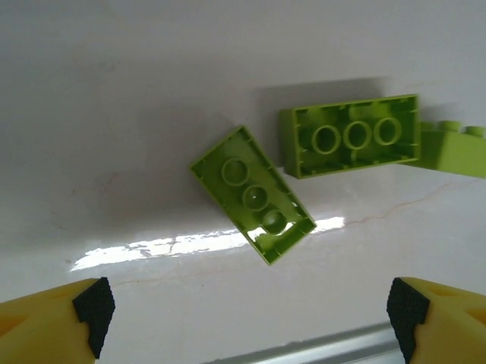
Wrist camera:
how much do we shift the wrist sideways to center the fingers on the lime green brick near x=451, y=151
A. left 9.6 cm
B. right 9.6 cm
B
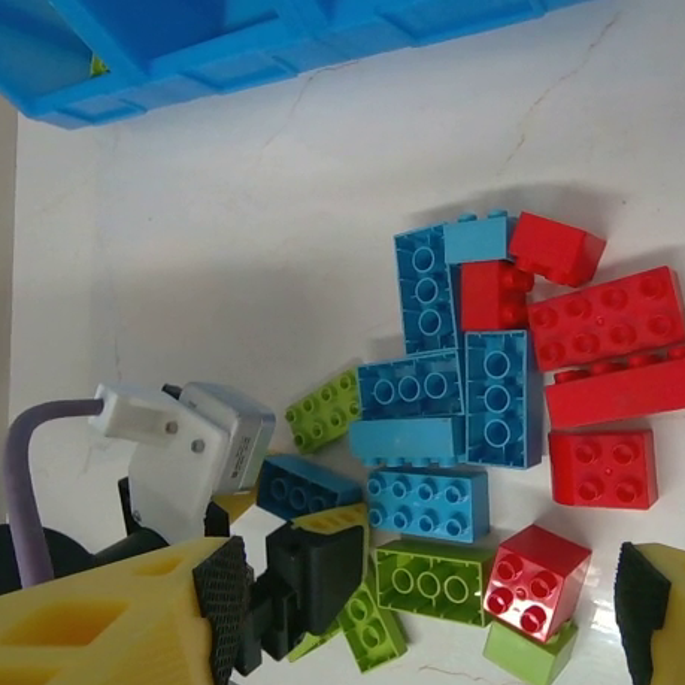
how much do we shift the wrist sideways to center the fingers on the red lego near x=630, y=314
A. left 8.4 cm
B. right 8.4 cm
B
